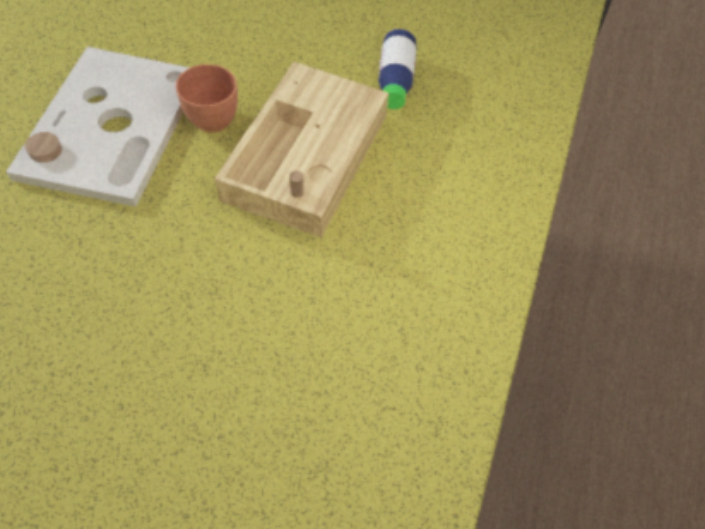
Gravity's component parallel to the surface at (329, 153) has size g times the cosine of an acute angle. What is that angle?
approximately 90 deg
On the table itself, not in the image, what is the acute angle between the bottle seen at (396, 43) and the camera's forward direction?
approximately 4 deg
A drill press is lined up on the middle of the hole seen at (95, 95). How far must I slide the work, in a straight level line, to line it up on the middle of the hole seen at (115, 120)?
approximately 50 mm
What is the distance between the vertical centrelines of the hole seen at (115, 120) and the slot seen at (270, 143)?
approximately 193 mm
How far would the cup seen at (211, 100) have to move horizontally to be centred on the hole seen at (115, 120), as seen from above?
approximately 111 mm
